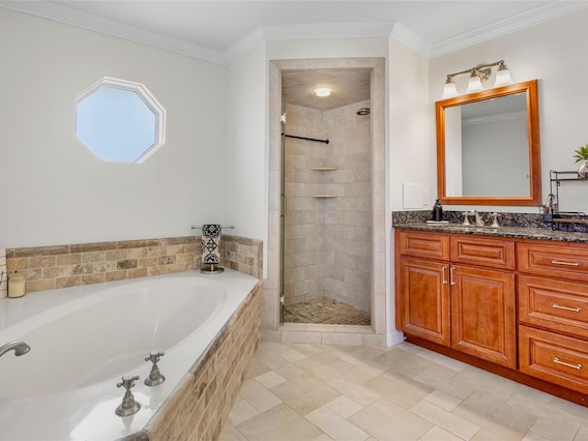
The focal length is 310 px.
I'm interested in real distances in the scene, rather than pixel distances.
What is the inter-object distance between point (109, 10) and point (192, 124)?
0.96m

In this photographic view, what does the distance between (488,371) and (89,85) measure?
3476 mm

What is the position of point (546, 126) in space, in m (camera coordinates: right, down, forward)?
(1.81, -0.67, 2.29)

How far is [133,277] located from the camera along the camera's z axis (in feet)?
8.18

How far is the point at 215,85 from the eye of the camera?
293 centimetres

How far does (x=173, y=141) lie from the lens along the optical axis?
270 centimetres

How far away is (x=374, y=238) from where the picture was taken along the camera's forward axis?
100 inches

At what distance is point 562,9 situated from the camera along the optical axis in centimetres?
218

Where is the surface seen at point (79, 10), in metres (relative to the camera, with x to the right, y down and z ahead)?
(-1.55, -1.51, 2.23)

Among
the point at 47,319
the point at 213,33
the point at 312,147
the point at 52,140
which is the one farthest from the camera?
the point at 312,147

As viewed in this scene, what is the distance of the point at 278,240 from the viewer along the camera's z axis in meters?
2.59

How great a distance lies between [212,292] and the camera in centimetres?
224

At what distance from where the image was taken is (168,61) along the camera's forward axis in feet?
8.79

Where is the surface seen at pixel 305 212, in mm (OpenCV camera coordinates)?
(137, -90, 3627)

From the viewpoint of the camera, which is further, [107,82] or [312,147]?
[312,147]

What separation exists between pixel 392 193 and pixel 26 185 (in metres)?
2.64

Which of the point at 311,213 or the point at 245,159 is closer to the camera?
the point at 245,159

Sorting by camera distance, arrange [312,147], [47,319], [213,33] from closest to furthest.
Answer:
[47,319]
[213,33]
[312,147]

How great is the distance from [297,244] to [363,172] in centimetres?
108

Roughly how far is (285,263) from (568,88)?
8.92 ft

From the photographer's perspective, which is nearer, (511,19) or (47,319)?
(47,319)

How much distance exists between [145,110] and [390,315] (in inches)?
105

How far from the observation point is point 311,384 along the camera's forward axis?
76.1 inches
